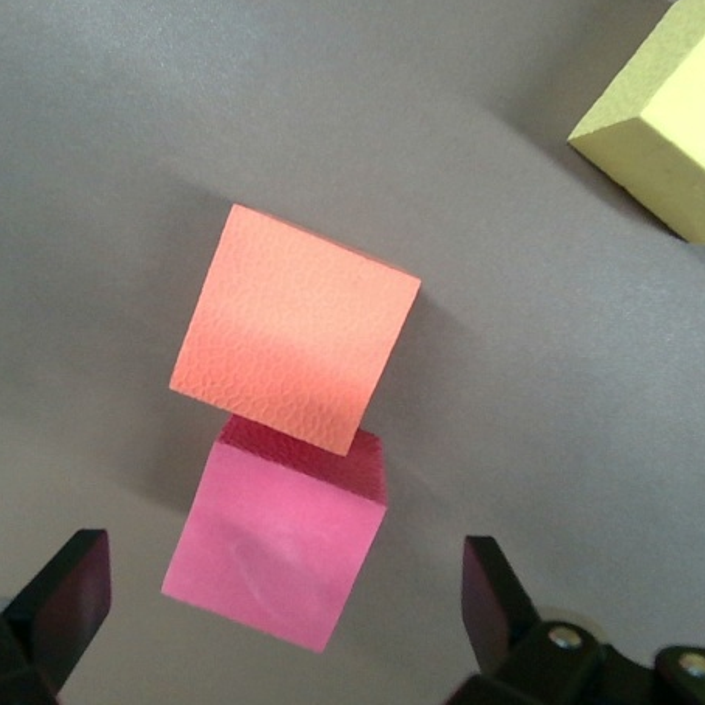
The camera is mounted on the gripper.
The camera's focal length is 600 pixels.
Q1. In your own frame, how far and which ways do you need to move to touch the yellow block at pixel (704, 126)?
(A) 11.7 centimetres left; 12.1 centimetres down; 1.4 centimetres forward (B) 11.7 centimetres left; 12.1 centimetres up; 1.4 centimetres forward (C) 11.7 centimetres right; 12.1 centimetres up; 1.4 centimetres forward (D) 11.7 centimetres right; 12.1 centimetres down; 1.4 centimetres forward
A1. C

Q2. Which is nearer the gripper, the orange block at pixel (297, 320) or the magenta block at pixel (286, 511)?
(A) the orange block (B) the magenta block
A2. B

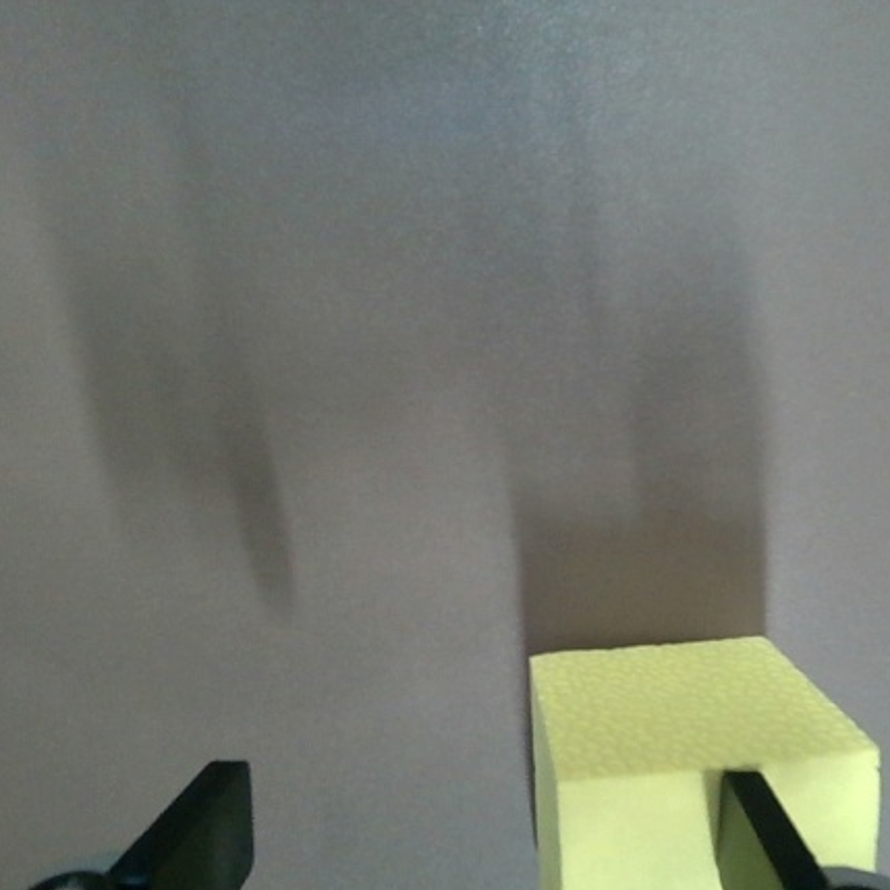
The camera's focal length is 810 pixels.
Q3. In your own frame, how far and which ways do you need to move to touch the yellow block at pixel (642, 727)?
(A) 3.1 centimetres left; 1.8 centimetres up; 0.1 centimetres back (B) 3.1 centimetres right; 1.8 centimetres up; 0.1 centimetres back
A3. B

